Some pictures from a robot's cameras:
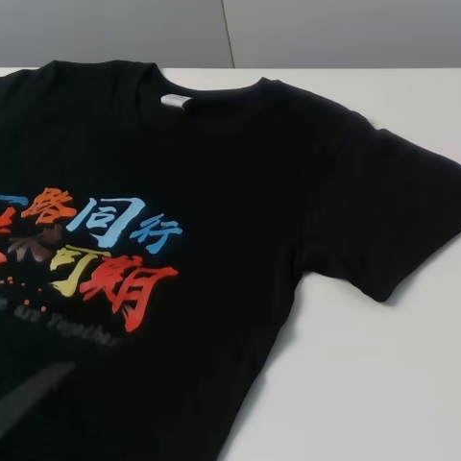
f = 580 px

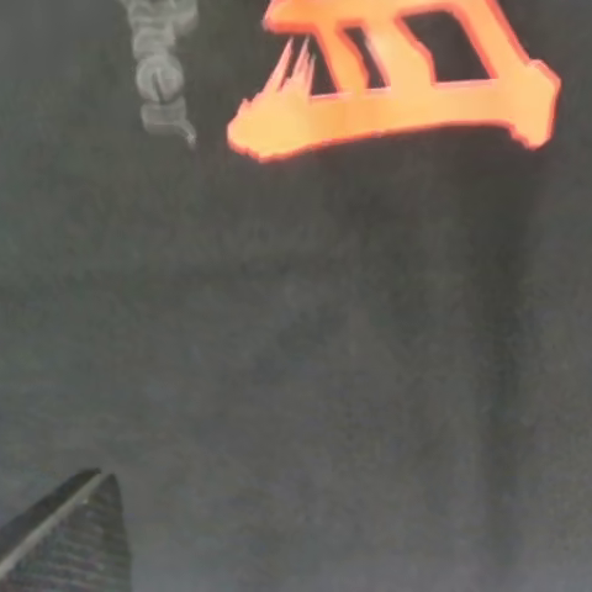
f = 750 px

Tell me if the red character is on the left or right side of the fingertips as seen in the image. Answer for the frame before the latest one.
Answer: left
